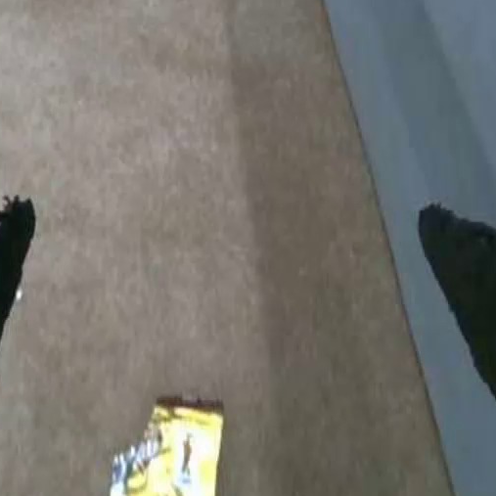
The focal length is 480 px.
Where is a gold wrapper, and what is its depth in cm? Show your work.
Location: (169, 463)
Opposite edges: (113, 459), (217, 470)
Span in the image = √((217 - 113)² + (470 - 459)²) = 105 px
Physical span ≈ 7.4 cm
Depth = focal length × physical span / span in the image = 480 × 7.4 / 105 = 33.8 cm
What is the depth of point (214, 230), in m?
0.445
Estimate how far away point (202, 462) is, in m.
0.328
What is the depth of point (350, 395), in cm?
37.1
